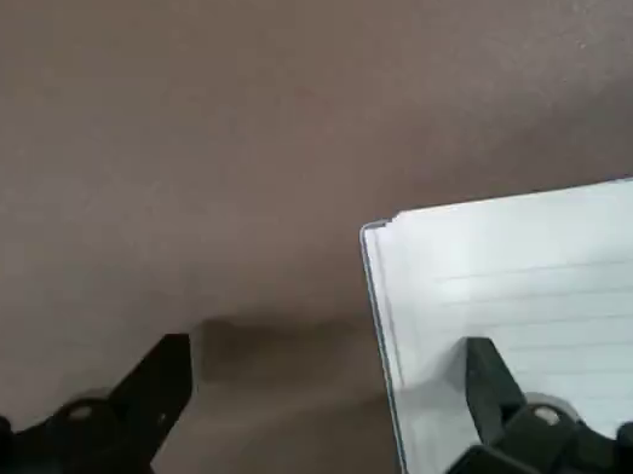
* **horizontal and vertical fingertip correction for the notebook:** 8.2 cm right / 2.4 cm up.
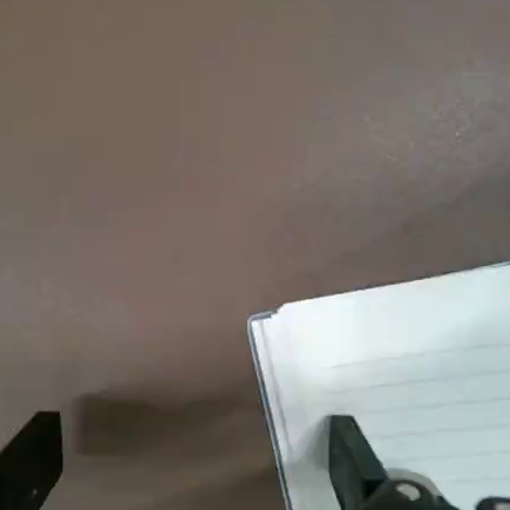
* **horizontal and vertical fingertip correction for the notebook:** 8.3 cm right / 2.2 cm up.
